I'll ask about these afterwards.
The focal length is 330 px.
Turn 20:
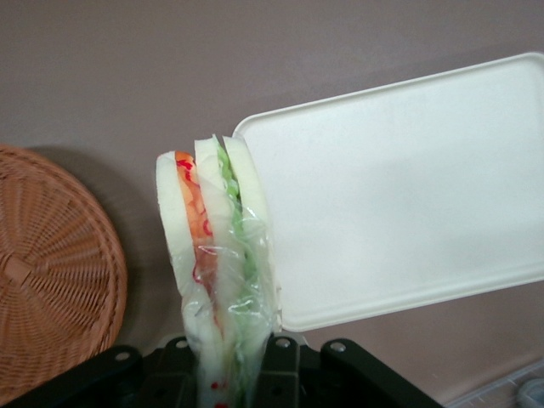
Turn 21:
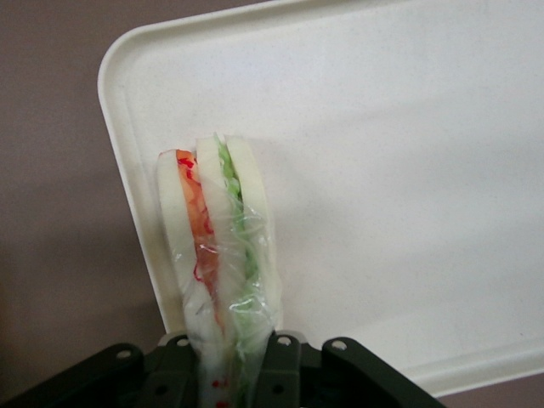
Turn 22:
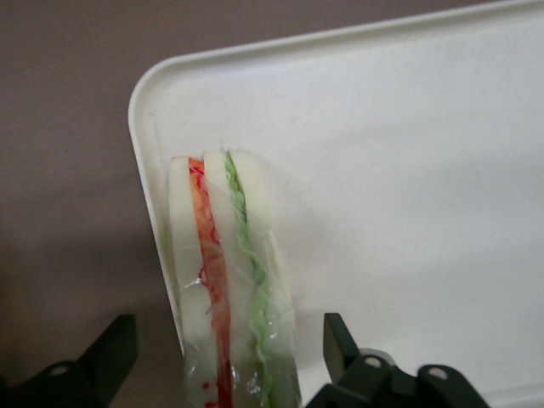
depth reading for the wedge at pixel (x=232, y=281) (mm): 146
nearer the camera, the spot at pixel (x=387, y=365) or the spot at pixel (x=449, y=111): spot at pixel (x=387, y=365)
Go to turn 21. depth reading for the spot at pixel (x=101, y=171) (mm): 202
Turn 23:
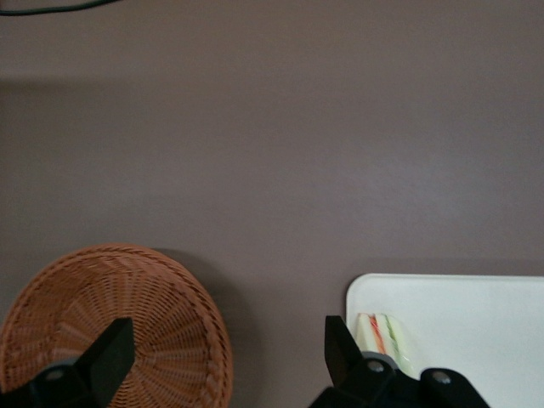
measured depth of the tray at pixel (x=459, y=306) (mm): 418
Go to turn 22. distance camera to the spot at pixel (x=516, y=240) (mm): 215
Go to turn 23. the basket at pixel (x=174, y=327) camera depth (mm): 427
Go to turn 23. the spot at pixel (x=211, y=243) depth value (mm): 446
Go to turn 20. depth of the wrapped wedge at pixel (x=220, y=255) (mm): 138
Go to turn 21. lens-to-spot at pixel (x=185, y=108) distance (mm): 196
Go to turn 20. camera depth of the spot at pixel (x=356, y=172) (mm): 390
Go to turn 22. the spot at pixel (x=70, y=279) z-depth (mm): 208
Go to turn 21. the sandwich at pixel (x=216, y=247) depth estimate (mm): 139
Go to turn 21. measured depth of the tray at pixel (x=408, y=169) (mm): 212
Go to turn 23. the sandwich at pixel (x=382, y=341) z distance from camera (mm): 416
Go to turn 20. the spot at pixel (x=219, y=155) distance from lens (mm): 174
